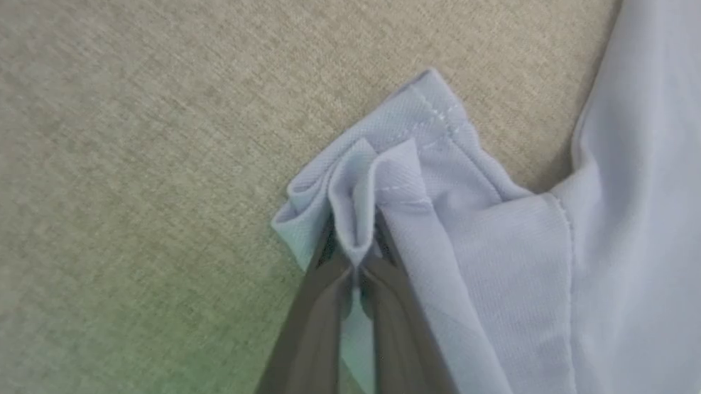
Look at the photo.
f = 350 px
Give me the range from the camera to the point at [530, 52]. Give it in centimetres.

13 cm

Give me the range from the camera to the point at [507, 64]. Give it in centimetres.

13 cm

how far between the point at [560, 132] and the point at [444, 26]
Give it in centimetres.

6 cm

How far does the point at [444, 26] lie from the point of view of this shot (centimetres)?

12 cm

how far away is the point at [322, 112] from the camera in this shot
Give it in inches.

4 in

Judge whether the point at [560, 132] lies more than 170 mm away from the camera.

Nope

